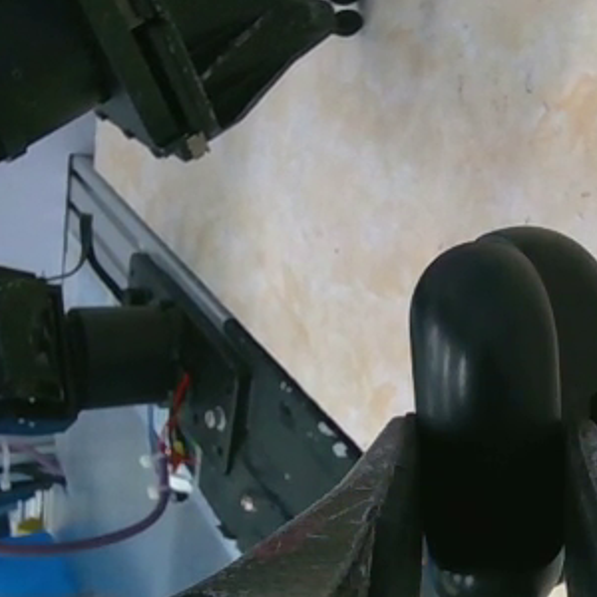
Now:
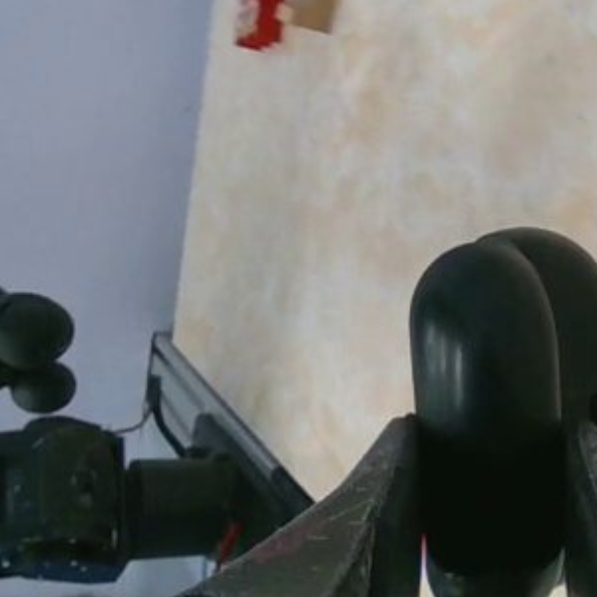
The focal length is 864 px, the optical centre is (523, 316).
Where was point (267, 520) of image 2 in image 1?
[222, 372]
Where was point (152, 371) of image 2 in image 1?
[75, 199]
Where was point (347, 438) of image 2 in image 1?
[312, 303]
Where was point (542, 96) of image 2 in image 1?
out of view
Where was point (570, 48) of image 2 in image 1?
out of view
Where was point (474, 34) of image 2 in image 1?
out of view
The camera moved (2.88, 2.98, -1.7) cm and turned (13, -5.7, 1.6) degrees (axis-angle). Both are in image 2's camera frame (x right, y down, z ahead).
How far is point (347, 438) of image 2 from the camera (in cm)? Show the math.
In image 1: (312, 303)
Lens distortion: small
With the camera's turn undone = (312, 303) rotated by (-13, 5.7, -1.6) degrees = (400, 505)
Disparity in y = 505 - 438 = 67 px
Pixels from centre = 505 - 316 = 189 px
Depth = (focal length × move down - pixels from centre × move ahead) / disparity = (864 × 2.98 - 189 × (-1.7)) / 67 = (2574.72 - (-321.3)) / 67 = 2896.02 / 67 = 43.2 cm
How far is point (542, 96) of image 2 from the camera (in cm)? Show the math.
In image 1: out of view, so can't triangulate
Depth by eye ≈ 31.6 cm
